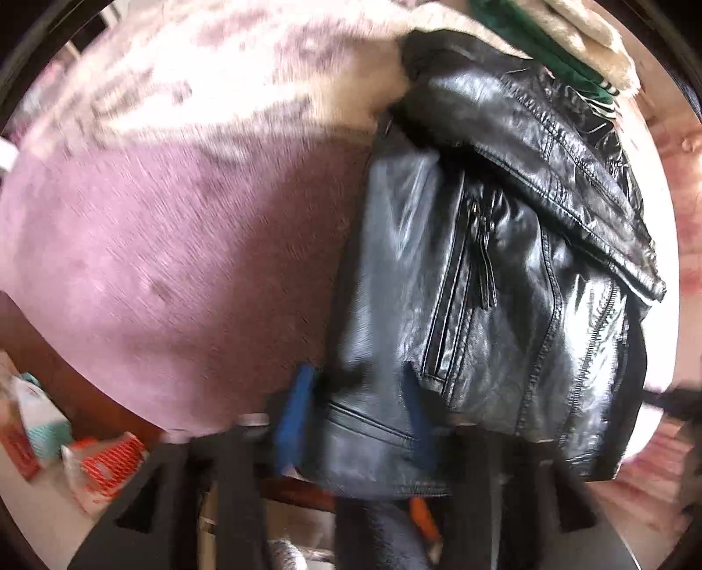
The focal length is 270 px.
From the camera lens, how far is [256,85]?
0.603 ft

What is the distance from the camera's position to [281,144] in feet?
0.64

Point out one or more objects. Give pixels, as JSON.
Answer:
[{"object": "purple fleece blanket", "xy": [176, 241]}, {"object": "black leather jacket", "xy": [505, 263]}]

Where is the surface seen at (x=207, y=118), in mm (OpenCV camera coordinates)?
(-129, -161, 182)

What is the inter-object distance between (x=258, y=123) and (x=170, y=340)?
198 mm

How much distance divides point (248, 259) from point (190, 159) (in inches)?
4.32

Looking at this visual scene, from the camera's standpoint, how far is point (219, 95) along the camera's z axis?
180 millimetres

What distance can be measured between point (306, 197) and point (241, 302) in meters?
0.10

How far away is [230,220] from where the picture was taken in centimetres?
19.3

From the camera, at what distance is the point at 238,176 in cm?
19.2

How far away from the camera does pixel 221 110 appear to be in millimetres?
182

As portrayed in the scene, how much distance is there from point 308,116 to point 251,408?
0.25 m

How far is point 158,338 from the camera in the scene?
18.6 cm

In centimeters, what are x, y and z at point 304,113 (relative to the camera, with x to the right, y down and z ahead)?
(-4.0, -15.7, 19.3)

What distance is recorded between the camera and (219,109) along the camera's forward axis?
182mm
